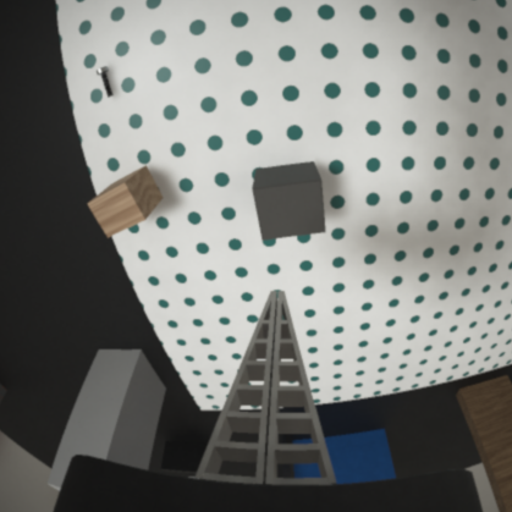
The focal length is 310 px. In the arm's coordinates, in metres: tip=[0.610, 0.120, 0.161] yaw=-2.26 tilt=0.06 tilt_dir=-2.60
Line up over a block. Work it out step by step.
Block: at (288, 201)
Going straight down, the gripper lands at: (277, 218)
Gap right in the image: about 0.009 m
Gap up in the image: about 0.015 m
Image right, in the arm's axes = (cos(yaw), sin(yaw)) = (cos(-2.26), sin(-2.26)) = (-0.636, -0.772)
Image up, in the arm's axes = (-sin(yaw), cos(yaw)) = (0.772, -0.636)
Move = gap right * image right + gap up * image up = 0.009 * (-0.636, -0.772) + 0.015 * (0.772, -0.636) = (0.006, -0.016) m
Target = tip + move = (0.610, 0.120) + (0.006, -0.016) = (0.616, 0.104) m
Length of the move = sqrt(0.006^2 + (-0.016)^2) = 0.017 m
Lined up to begin with (within 0.02 m)? 0.017 < 0.02, so yes
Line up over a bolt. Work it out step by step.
Bolt: at (105, 80)
Going straight down, the gripper lands at: (277, 218)
Gap right in the image: about -0.150 m
Gap up in the image: about 0.127 m
Image right, in the arm's axes = (cos(yaw), sin(yaw)) = (cos(-2.26), sin(-2.26)) = (-0.636, -0.772)
Image up, in the arm's axes = (-sin(yaw), cos(yaw)) = (0.772, -0.636)
Move = gap right * image right + gap up * image up = -0.150 * (-0.636, -0.772) + 0.127 * (0.772, -0.636) = (0.193, 0.035) m
Target = tip + move = (0.610, 0.120) + (0.193, 0.035) = (0.803, 0.155) m
Length of the move = sqrt(0.193^2 + 0.035^2) = 0.196 m
Lined up to begin with (within 0.02 m)? 0.196 >= 0.02, so no
